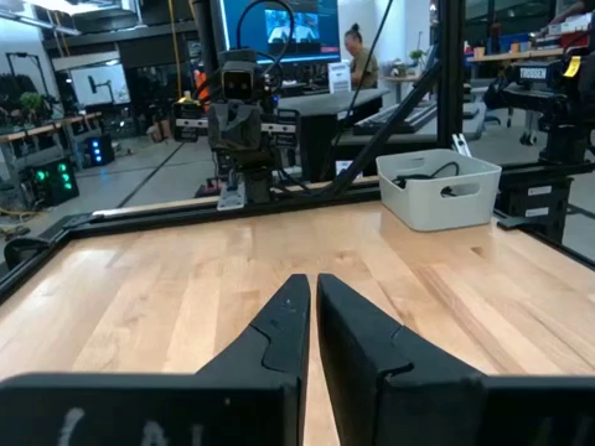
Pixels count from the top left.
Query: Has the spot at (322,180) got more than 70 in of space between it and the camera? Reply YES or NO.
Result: NO
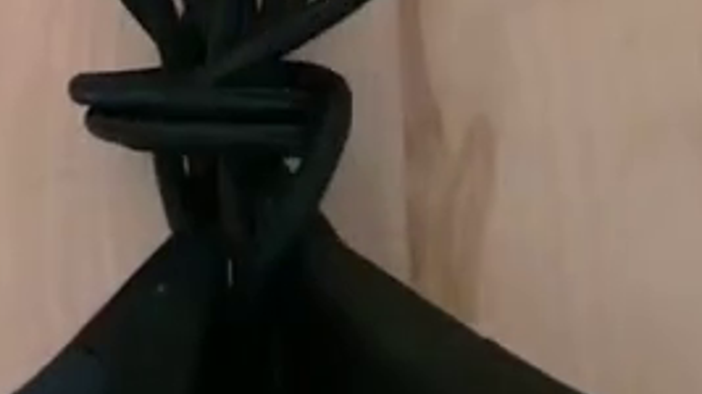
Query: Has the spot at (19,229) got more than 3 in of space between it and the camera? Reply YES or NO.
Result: YES
